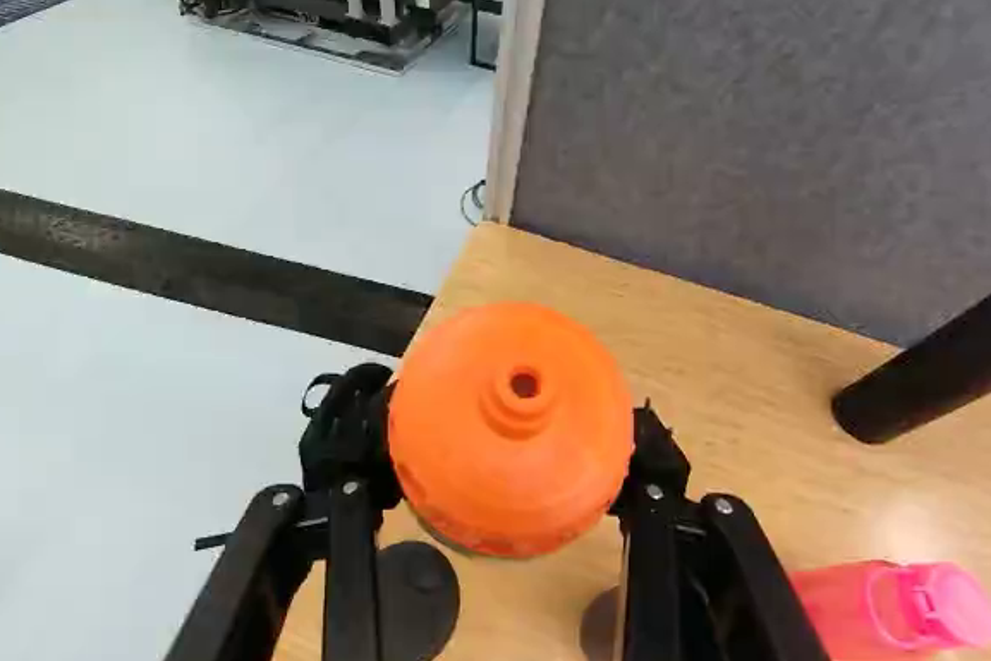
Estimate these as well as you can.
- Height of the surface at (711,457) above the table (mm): 0
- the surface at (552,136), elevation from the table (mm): 155
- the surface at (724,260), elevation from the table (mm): 41
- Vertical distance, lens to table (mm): 439
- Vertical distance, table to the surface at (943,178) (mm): 230
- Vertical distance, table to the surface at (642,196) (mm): 105
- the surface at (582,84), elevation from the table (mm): 226
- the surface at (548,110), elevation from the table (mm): 186
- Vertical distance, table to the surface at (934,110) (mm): 291
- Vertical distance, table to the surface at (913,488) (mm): 0
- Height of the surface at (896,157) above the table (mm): 237
